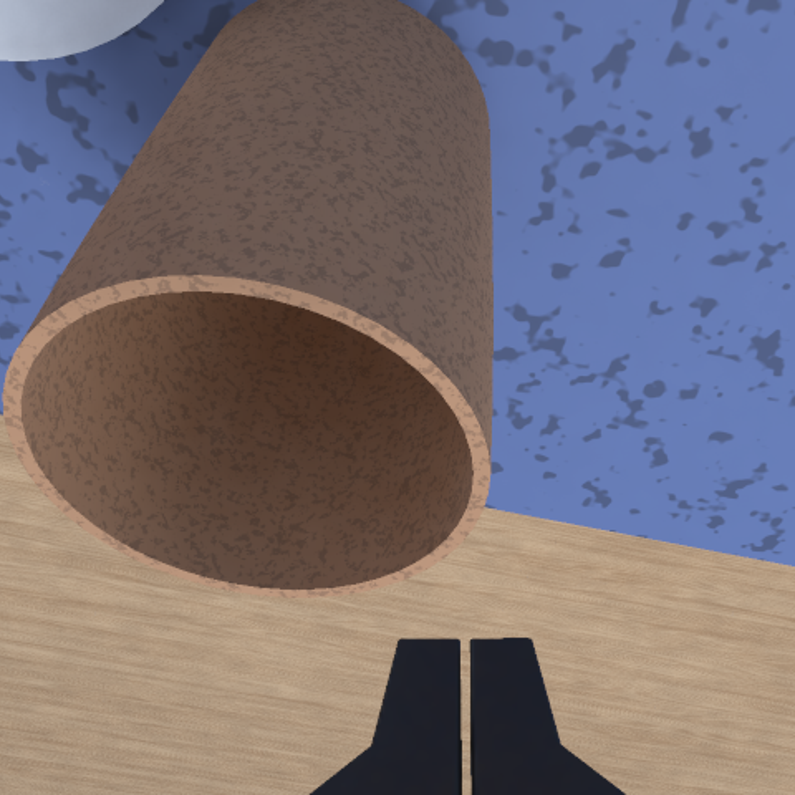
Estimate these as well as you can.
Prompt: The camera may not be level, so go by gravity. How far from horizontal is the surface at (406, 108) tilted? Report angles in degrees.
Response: 88

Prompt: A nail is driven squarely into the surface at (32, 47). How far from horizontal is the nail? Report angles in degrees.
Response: 62

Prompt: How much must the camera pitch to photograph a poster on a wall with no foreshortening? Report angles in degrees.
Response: 44

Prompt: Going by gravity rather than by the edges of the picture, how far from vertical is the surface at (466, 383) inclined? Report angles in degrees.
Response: 0

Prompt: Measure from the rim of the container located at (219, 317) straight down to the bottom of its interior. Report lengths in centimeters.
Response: 11.4

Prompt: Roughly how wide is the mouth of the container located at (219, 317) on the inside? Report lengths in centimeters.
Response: 8.4

